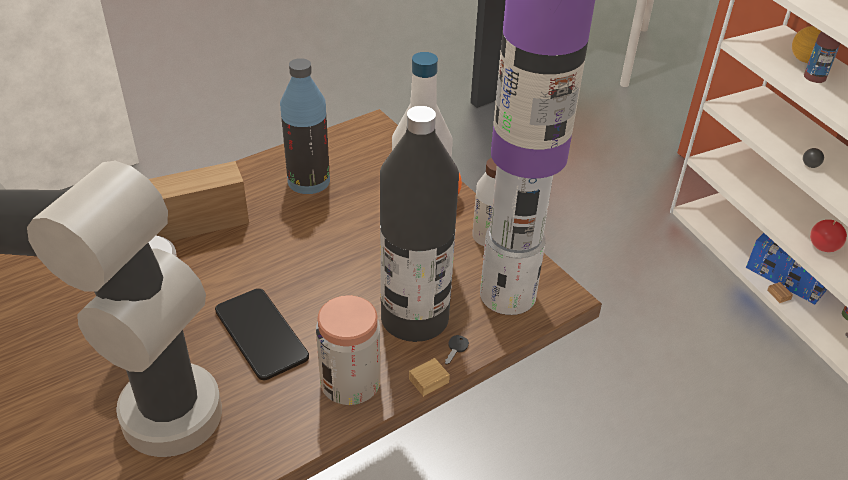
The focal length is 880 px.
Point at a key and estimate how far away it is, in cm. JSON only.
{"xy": [456, 346], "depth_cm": 108.7}
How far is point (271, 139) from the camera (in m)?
2.498
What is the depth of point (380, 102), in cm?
265.3
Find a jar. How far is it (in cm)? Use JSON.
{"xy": [348, 349], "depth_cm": 95.1}
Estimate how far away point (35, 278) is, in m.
1.158
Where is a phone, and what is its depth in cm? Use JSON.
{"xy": [261, 334], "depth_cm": 108.6}
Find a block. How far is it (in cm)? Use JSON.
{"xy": [202, 200], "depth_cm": 119.4}
